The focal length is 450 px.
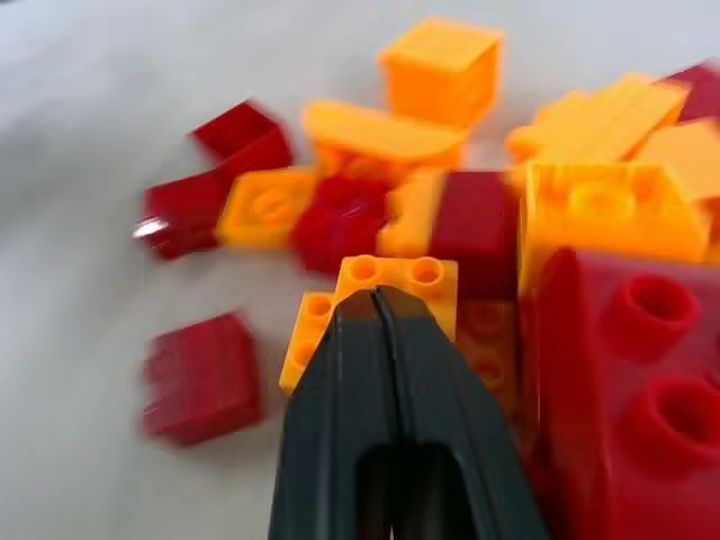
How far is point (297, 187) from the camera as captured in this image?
0.15m

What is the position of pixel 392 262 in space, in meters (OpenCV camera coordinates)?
(0.009, -0.002, 0.109)

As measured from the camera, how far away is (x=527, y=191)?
10.5cm

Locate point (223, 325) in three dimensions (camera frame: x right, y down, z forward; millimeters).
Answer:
(-36, 16, 123)

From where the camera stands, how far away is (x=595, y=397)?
0.07 meters

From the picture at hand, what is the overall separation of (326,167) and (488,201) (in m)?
0.06

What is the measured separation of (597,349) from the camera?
72mm

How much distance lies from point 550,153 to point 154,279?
0.455 feet

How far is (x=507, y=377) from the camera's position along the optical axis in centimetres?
10.4

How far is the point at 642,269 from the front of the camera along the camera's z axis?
0.257 feet

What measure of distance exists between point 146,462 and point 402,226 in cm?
9.5

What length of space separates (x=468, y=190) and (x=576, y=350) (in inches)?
2.37

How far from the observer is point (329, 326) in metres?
0.08

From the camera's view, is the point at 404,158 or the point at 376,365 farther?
the point at 404,158

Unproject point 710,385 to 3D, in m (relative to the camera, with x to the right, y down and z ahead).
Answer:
(0.052, 0.017, 0.064)

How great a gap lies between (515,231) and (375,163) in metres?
0.05

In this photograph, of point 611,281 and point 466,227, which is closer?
point 611,281

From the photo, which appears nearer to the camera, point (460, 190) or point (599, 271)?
point (599, 271)

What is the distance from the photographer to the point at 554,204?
0.327 ft

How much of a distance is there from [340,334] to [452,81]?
12.2 centimetres

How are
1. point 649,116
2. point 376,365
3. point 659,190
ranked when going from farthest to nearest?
point 649,116 → point 659,190 → point 376,365

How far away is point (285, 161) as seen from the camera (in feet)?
0.57

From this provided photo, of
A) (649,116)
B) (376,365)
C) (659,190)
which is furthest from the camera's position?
(649,116)
